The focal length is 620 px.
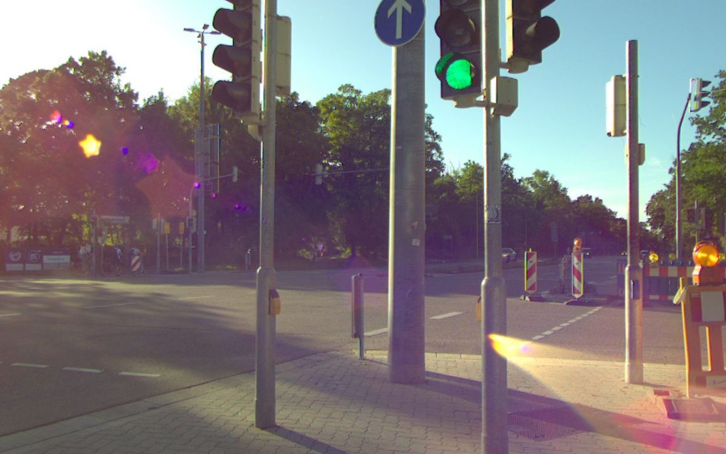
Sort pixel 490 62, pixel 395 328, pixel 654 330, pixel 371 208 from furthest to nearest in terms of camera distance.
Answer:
1. pixel 371 208
2. pixel 654 330
3. pixel 395 328
4. pixel 490 62

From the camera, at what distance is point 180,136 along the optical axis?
51629 millimetres

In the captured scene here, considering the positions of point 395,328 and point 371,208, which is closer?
point 395,328

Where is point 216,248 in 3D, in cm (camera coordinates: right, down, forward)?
(-1280, 182, 5324)

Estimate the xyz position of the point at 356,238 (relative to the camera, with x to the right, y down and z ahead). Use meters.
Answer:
(-1.01, 1.28, 73.96)

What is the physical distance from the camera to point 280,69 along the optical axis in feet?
16.7

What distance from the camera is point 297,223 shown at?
64.3 m

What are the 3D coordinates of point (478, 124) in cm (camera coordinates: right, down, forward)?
(77, -67, 437)

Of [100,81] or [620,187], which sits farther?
[100,81]

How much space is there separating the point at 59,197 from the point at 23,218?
4568 millimetres

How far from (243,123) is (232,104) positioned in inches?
7.1

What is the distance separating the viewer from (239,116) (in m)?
4.70

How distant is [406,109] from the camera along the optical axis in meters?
6.64

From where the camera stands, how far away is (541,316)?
12546 millimetres

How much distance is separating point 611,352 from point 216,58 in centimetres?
640

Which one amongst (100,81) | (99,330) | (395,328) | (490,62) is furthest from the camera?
(100,81)

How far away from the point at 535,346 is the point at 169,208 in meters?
43.8

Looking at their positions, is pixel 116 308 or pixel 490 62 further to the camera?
pixel 116 308

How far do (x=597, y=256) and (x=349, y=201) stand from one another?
2186 inches

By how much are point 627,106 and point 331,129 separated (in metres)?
61.1

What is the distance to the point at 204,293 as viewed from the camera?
1588 centimetres

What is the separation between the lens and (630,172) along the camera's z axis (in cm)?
695

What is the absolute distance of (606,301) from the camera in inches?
641
